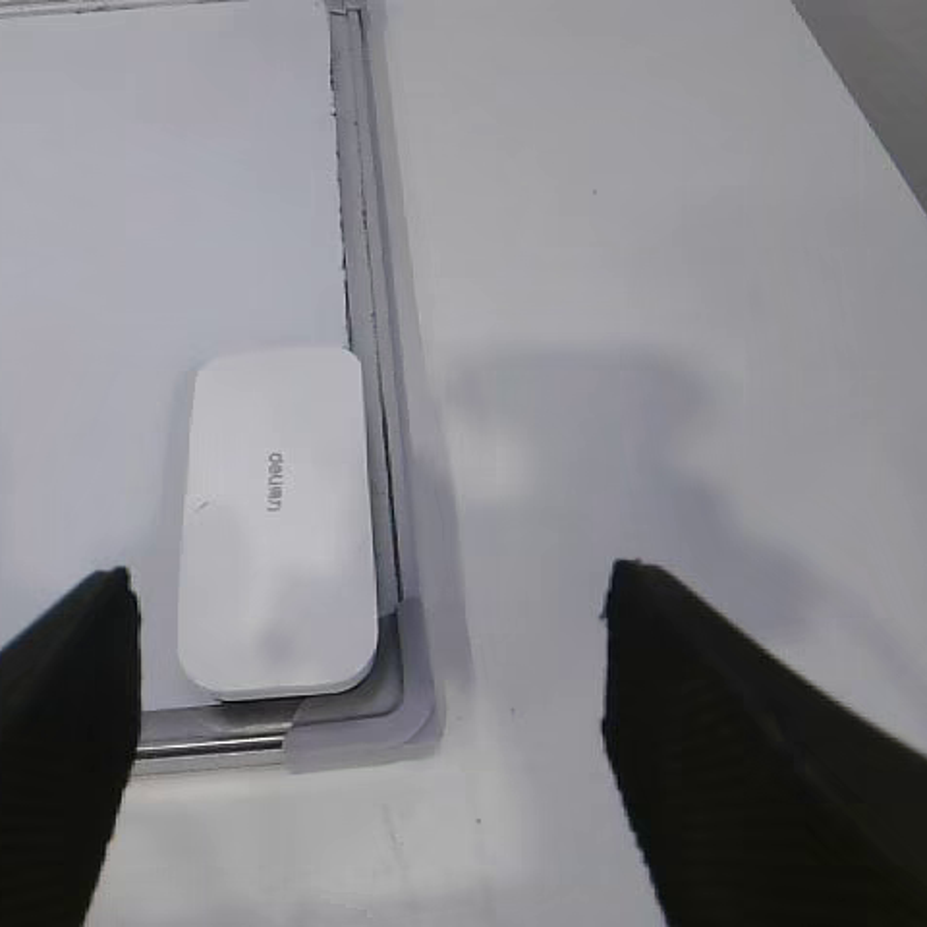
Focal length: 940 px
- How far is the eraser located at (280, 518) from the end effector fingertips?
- 18.5cm
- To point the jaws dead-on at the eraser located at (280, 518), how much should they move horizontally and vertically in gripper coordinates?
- 2.5cm left, then 7.9cm down
